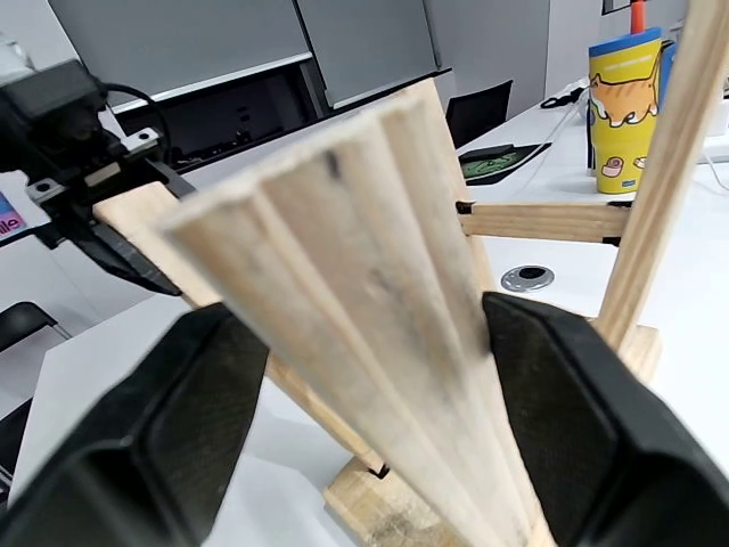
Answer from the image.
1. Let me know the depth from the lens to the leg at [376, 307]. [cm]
7.3 centimetres
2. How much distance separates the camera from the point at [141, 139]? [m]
0.205 metres
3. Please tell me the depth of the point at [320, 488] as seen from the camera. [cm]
26.6 centimetres
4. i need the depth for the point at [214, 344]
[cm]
6.7 centimetres
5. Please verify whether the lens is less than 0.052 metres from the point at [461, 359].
nope
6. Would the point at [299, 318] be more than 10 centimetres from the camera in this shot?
nope
